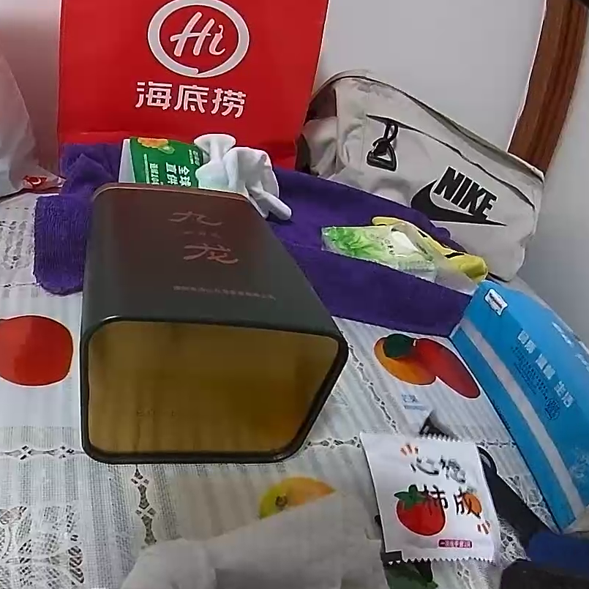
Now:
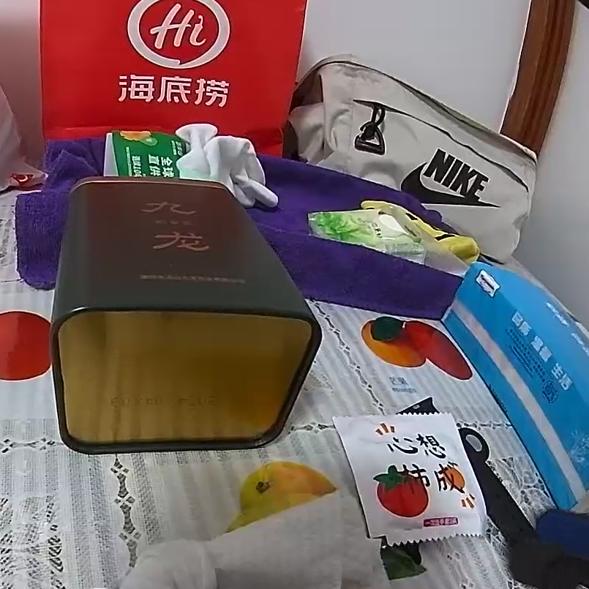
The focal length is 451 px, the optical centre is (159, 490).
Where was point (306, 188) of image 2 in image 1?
[317, 202]
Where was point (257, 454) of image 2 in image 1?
[275, 468]
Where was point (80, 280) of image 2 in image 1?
[110, 289]
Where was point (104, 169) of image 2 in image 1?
[120, 175]
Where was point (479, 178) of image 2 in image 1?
[488, 197]
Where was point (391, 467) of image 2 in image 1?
[412, 486]
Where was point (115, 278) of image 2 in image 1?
[147, 287]
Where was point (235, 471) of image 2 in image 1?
[254, 485]
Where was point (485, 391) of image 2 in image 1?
[491, 410]
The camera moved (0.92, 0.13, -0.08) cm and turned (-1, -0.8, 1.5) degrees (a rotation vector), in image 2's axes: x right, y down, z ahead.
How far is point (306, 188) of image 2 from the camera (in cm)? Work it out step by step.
In image 1: (317, 202)
Lens distortion: too large to triangulate
Depth: about 34.0 cm
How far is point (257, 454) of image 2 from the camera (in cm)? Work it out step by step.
In image 1: (275, 468)
Lens distortion: small
Without the rotation = (275, 468) rotated by (1, 0.8, -1.5) degrees = (281, 457)
Parallax in x = 281 - 257 = 24 px
Pixels from centre = 281 - 159 = 122 px
Depth = (focal length * move right - pixels from centre * move ahead) / parallax = (451 * 0.92 - 122 * (-0.08)) / 24 = (414.92 - (-9.76)) / 24 = 424.68 / 24 = 17.7 cm
